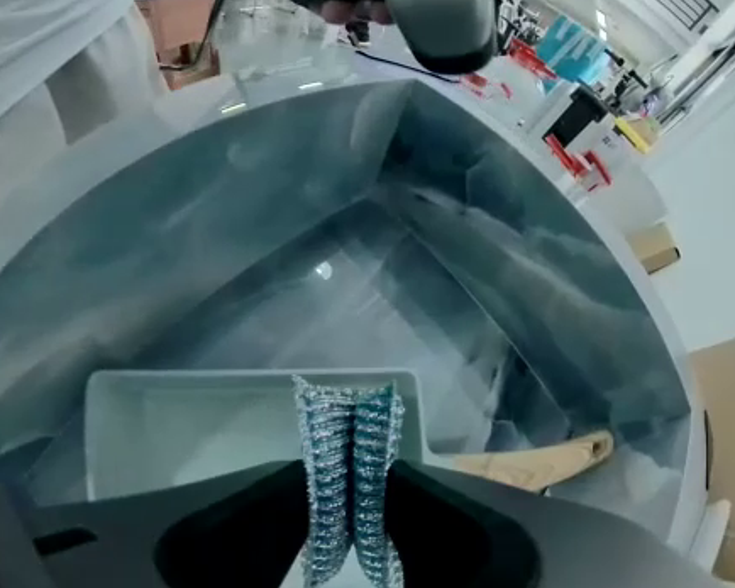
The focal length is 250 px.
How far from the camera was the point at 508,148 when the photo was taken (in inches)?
5.87

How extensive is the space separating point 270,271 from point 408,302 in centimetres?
11.7

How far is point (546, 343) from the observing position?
0.206 metres

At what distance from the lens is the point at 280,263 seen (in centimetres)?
19.7

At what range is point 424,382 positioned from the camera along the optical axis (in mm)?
192

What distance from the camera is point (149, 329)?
132 millimetres

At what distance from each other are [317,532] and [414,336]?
158 millimetres

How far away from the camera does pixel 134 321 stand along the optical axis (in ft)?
0.382

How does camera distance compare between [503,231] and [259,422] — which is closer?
[259,422]

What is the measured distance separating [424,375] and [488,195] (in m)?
0.146

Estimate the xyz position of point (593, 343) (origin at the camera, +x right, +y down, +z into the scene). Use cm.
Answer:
(18.6, 3.3, 16.9)

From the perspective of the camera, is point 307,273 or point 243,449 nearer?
point 243,449

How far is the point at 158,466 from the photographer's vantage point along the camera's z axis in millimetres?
108

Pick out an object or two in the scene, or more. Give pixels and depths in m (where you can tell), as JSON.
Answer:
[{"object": "metal mesh scrubber", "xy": [349, 446]}, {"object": "steel sink", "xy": [324, 236], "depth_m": 0.220}, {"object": "square wooden-handled pan", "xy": [180, 414], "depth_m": 0.127}]

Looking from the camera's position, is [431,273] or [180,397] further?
[431,273]

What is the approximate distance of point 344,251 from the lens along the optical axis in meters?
0.220

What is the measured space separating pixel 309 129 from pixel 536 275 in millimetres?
188

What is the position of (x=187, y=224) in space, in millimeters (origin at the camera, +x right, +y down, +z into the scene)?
(-90, -38, 113)
